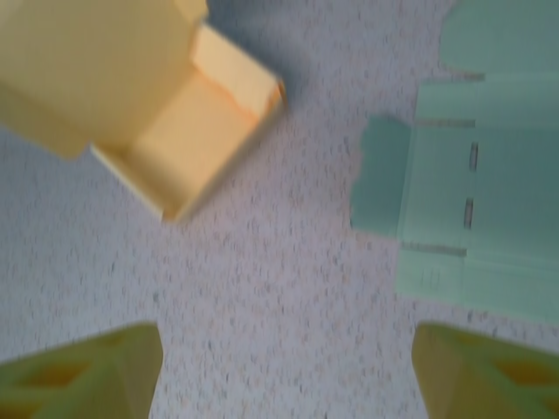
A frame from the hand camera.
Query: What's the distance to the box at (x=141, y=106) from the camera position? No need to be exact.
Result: 0.34 m
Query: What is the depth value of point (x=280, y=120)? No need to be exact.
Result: 0.33 m
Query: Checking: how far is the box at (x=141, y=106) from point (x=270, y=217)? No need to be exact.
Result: 0.18 m
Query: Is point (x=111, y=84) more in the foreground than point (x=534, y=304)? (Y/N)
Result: N
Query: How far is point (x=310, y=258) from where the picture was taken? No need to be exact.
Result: 0.27 m
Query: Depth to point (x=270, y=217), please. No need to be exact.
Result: 0.30 m
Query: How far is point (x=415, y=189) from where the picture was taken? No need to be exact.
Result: 0.26 m
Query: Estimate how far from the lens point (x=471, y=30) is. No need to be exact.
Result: 0.29 m
